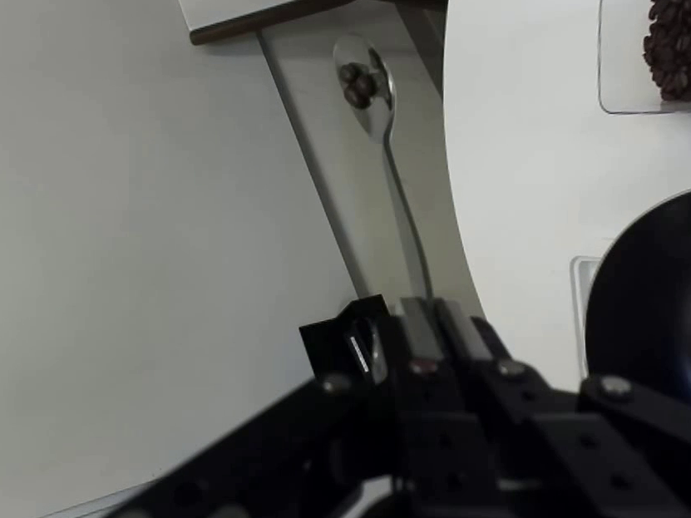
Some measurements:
In this picture, how far from the camera is the spot at pixel (18, 391), in metres? Answer in JSON.
Answer:
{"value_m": 1.12}
Depth estimate for the spot at pixel (149, 354), please. Answer in metres. Answer in JSON.
Answer:
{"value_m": 1.25}
So how far away from us is the spot at pixel (116, 5) in this picture, in metres? Answer in JSON.
Answer:
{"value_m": 1.56}
Could you estimate how far the spot at pixel (312, 184) is from the camera, in metres? Answer in JSON.
Answer:
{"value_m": 1.61}
What's the distance to the spot at pixel (422, 43) from the camera position, in metres? Answer in JSON.
Answer:
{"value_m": 1.99}
Depth of the spot at pixel (577, 459) from the viewer, in metres? Answer in JSON.
Answer:
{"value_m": 0.09}
please estimate depth for the spot at pixel (403, 156)
Answer in metres. Answer in JSON.
Answer:
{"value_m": 1.76}
